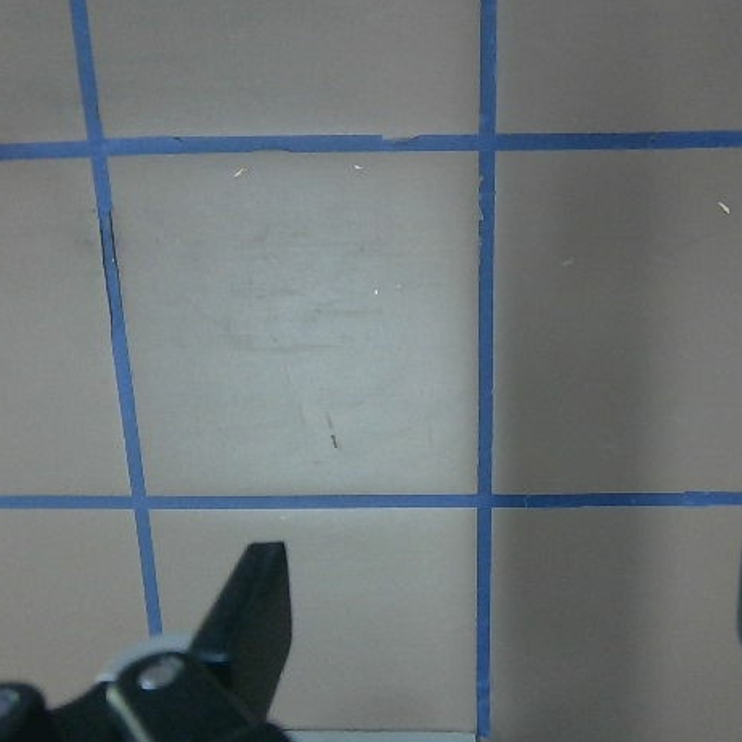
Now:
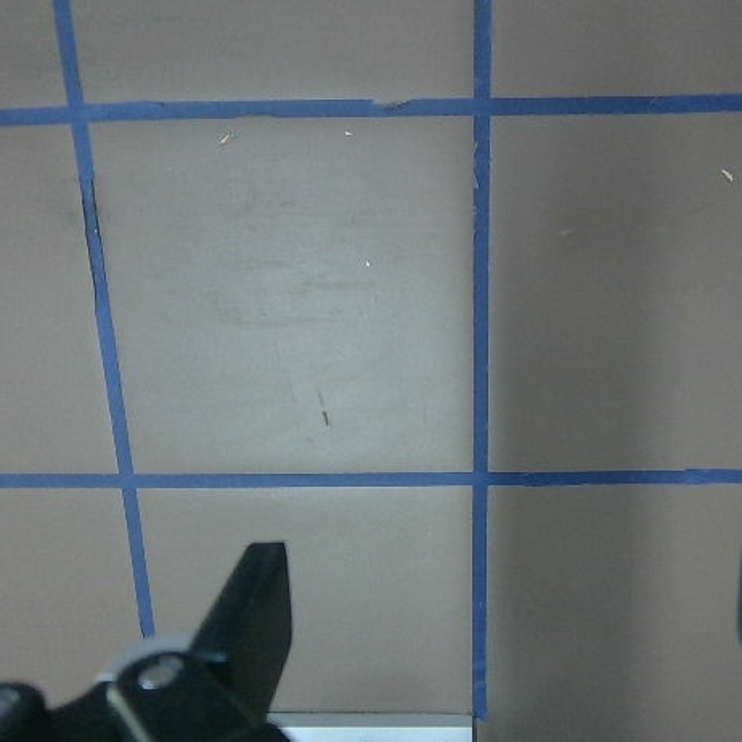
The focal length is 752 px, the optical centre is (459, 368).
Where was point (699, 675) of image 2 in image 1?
[699, 694]
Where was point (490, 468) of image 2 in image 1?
[494, 490]
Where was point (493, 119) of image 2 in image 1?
[498, 154]
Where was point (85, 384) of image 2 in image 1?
[100, 408]
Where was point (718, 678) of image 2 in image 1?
[718, 697]
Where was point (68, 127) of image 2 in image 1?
[88, 161]
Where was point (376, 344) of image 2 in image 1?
[384, 370]
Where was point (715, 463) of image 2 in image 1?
[714, 486]
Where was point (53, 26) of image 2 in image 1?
[75, 64]
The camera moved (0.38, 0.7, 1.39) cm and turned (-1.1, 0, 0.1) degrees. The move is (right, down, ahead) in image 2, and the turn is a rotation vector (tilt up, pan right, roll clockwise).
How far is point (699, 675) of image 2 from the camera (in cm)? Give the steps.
Match in image 1: (699, 694)
Lens distortion: small
Corrected for the turn = (699, 694) rotated by (1.1, 0, -0.1) degrees = (698, 677)
Parallax in y = 677 − 675 = 2 px, too small to triangulate
Depth by eye ≈ 54.9 cm
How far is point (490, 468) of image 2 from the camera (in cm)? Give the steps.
Match in image 1: (494, 490)
Lens distortion: small
Corrected for the turn = (494, 490) rotated by (1.1, 0, -0.1) degrees = (494, 475)
Parallax in y = 475 − 468 = 7 px, too small to triangulate
Depth by eye ≈ 50.4 cm
